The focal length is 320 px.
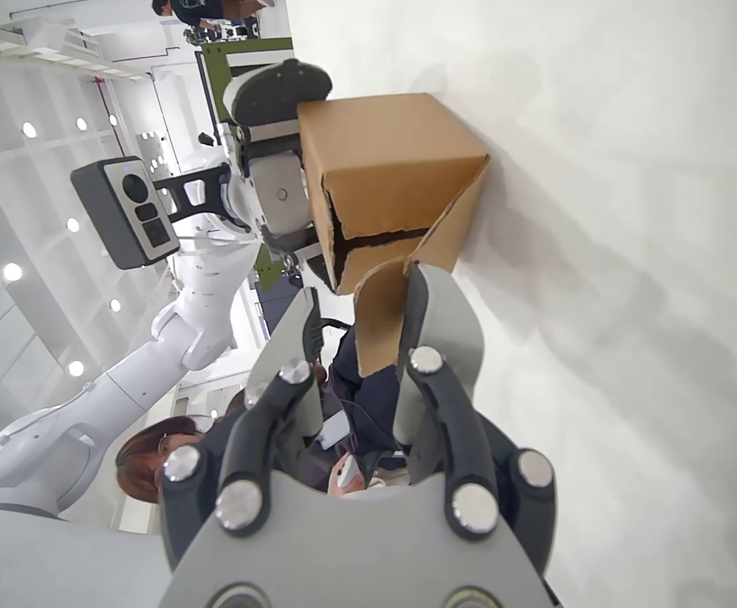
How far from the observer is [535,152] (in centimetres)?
12.6

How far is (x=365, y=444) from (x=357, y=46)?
851mm

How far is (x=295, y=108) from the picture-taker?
6.83 inches

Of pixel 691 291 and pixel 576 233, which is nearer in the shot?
pixel 691 291

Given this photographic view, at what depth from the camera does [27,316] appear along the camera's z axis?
3792mm

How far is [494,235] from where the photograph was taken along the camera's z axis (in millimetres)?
168

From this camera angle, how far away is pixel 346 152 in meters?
0.135

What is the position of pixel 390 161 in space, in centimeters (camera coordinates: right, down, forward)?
(0.9, -6.1, 13.2)

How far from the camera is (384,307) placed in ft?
0.412

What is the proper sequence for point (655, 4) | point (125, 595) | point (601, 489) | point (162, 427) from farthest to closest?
point (162, 427), point (125, 595), point (601, 489), point (655, 4)

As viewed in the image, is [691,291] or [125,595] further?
[125,595]

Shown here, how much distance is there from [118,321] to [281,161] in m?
6.661

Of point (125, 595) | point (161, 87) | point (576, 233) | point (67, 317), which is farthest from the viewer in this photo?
point (161, 87)

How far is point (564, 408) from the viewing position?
15.4 centimetres

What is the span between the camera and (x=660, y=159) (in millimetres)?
84

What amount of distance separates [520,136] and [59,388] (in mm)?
5997

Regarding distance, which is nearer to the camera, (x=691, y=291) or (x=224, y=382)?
(x=691, y=291)

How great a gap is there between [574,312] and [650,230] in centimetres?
4.7

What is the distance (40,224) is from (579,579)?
6326 millimetres

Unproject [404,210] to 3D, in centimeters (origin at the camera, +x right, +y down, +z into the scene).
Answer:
(1.6, -4.5, 14.8)

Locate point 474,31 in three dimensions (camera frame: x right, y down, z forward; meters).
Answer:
(0.049, -0.128, 0.134)

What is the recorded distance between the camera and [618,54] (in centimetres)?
8.4

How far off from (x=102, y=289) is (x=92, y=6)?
432.0cm
